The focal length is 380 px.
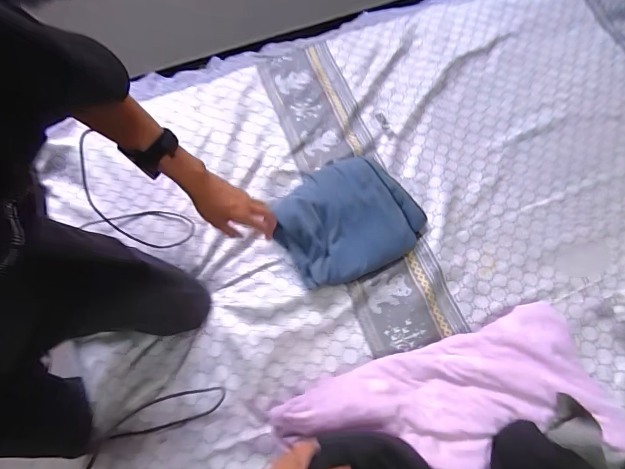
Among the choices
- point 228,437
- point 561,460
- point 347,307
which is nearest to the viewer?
point 561,460

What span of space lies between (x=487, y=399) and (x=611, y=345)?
1.086ft

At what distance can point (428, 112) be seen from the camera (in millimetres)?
986

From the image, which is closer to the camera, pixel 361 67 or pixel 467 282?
pixel 467 282

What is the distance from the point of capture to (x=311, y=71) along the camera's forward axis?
3.326 feet

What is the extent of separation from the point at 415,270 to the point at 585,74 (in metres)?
0.754

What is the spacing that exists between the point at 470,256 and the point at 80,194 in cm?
92.2

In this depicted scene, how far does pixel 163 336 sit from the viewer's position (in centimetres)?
77.6

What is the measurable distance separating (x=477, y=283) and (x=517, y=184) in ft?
0.911

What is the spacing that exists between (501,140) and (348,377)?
2.312 ft

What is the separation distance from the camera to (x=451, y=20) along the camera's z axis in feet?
3.618

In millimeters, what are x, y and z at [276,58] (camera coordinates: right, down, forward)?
(-104, -495, 1052)

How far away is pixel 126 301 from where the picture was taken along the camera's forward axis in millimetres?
668

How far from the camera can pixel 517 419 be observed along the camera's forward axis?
0.656m

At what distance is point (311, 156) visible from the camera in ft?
3.006

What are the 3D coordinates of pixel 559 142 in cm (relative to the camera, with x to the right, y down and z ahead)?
(61.8, -23.0, 96.7)

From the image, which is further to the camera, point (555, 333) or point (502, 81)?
point (502, 81)

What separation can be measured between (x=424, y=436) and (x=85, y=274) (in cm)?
63.6

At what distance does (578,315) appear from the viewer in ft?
2.661

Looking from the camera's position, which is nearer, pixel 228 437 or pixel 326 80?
pixel 228 437

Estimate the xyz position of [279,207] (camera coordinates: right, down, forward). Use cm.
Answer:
(-7.0, -5.6, 78.5)

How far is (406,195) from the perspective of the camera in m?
0.867

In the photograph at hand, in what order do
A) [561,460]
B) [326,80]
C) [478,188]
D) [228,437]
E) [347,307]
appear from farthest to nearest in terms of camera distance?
1. [326,80]
2. [478,188]
3. [347,307]
4. [228,437]
5. [561,460]
